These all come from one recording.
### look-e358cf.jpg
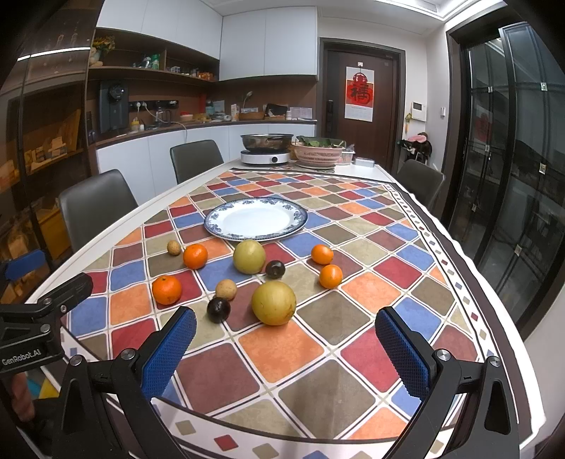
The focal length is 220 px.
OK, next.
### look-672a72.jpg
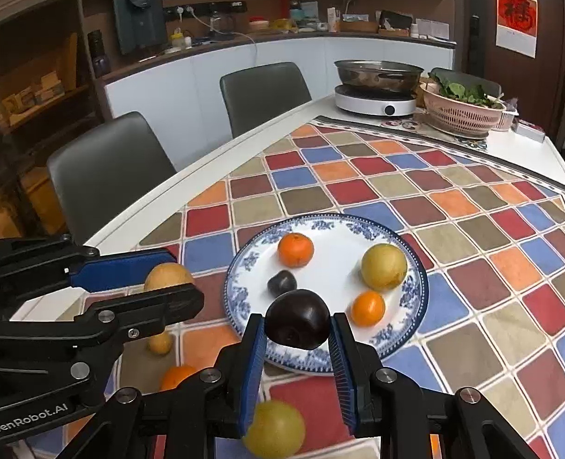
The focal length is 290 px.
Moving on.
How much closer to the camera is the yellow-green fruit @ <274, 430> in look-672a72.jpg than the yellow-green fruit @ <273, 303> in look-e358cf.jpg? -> 2.2 inches.
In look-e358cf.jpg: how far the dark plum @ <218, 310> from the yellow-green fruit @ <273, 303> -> 2.5 inches.
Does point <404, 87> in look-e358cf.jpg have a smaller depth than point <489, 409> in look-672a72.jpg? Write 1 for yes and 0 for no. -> 0
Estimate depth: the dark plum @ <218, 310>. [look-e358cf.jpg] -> 8.8 inches.
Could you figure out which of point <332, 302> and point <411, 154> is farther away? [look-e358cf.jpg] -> Point <411, 154>.
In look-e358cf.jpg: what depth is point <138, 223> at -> 18.2 inches.
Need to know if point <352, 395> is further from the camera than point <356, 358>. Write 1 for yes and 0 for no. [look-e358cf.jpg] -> 0
